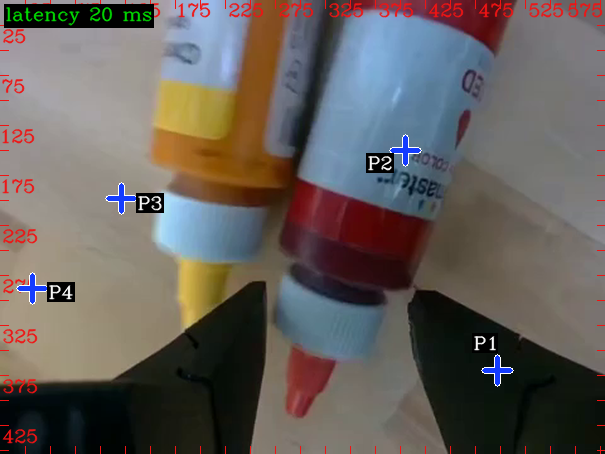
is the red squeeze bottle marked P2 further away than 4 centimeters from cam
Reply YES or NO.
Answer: YES
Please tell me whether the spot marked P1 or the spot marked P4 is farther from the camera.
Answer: It's the spot marked P4.
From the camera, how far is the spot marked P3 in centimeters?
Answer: I'd say 12.5 centimeters.
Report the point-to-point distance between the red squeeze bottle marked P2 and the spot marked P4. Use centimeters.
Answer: About 12.6 centimeters.
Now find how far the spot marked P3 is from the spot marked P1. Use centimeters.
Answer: That's roughly 11.0 centimeters.
